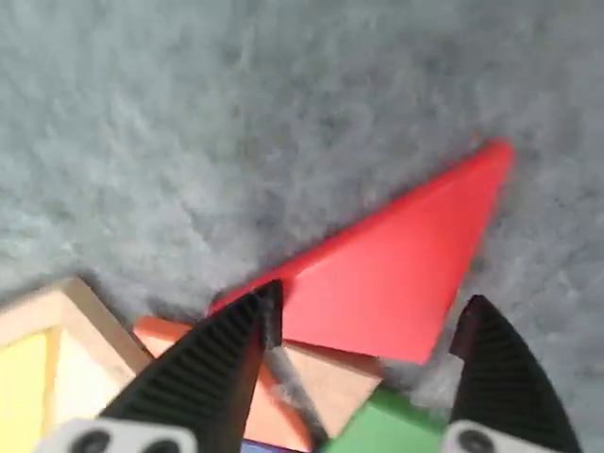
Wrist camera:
Which would the camera see as farther away: pixel <110, 434> or pixel <565, 225>?
=> Pixel <565, 225>.
2.7 inches: is pixel <105, 214> farther than that from the camera?
=> Yes.
Can you tell how far pixel <525, 174> is from the camera?
=> ~4.2 inches.
